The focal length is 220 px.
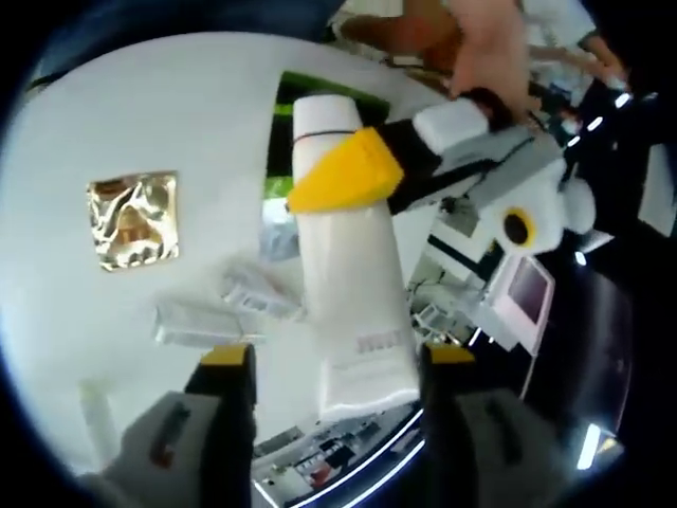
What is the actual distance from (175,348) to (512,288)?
73.9cm

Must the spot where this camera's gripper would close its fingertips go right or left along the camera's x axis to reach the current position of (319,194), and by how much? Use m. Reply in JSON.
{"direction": "left", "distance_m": 0.018}

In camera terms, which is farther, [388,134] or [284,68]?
[284,68]

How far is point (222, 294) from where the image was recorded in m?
0.153

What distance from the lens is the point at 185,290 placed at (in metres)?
0.147

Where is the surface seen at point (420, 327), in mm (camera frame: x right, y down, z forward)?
(1197, 1100, 2876)

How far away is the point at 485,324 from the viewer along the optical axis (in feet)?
10.897

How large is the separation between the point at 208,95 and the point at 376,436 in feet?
17.679

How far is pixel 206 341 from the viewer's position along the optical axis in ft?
0.494

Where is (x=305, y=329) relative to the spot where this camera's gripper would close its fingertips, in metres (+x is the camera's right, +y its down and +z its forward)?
(-0.058, 0.060, 0.180)

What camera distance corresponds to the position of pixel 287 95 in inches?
4.63

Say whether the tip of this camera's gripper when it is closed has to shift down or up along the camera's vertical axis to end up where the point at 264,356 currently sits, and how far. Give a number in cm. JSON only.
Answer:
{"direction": "down", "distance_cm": 9.3}

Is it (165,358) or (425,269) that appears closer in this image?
(165,358)

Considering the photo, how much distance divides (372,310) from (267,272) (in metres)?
0.135

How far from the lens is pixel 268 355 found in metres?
0.279

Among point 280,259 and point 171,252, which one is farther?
point 280,259

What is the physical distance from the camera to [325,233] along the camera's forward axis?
0.315ft

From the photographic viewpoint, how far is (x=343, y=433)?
137.03 inches

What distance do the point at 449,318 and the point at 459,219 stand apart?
1910 millimetres

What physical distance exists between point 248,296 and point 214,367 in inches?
3.55

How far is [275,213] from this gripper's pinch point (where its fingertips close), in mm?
111

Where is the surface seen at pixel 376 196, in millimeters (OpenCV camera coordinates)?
(17, -23, 91)

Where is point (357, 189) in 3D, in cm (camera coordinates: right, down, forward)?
(0.8, -2.4, 8.6)

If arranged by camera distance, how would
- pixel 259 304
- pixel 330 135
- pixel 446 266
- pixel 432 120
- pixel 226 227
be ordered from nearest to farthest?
pixel 432 120 → pixel 330 135 → pixel 226 227 → pixel 259 304 → pixel 446 266

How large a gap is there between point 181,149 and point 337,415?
16.8cm

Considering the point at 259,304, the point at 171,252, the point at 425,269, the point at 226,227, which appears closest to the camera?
the point at 171,252

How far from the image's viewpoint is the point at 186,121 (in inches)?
3.54
